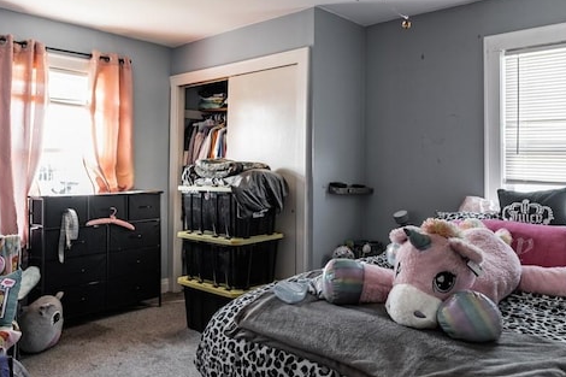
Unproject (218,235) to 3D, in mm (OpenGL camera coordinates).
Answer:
(-478, -346, -3227)

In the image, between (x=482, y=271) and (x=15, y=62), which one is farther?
(x=15, y=62)

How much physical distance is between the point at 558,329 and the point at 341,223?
2.05m

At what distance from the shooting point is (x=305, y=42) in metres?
3.23

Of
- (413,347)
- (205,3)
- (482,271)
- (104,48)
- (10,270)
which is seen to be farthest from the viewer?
(104,48)

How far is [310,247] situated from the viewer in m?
3.28

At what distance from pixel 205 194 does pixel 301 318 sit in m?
1.92

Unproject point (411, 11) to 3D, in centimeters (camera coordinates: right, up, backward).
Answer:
(101, 139, -321)

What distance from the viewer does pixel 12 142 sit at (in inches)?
132

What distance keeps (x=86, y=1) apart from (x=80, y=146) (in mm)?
1288

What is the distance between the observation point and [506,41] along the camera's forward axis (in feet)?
9.34

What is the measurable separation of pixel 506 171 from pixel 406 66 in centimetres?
114

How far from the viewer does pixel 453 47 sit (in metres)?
3.11

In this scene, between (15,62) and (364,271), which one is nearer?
(364,271)

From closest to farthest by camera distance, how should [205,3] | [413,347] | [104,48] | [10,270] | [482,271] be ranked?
1. [413,347]
2. [482,271]
3. [10,270]
4. [205,3]
5. [104,48]

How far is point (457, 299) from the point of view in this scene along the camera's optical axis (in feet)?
4.52

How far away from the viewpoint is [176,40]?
419 centimetres

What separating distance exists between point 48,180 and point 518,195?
364 cm

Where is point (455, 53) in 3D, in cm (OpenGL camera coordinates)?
(131, 102, -310)

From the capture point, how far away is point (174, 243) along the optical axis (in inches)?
176

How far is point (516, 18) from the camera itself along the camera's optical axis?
282cm

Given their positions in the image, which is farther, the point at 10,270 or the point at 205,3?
the point at 205,3

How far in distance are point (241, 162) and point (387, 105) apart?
1320 millimetres
